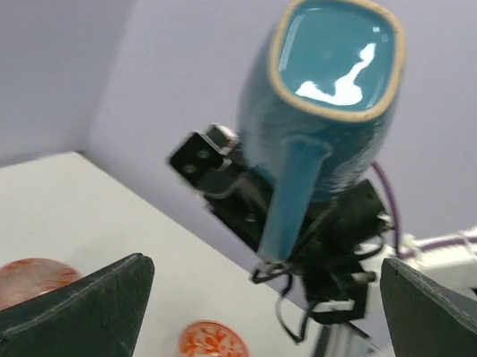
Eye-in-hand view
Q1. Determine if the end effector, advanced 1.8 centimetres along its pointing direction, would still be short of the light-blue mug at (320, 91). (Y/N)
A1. Y

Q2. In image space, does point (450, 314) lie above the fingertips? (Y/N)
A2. N

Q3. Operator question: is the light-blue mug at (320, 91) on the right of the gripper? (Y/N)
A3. Y

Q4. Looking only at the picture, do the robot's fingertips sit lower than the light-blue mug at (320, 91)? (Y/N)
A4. Y

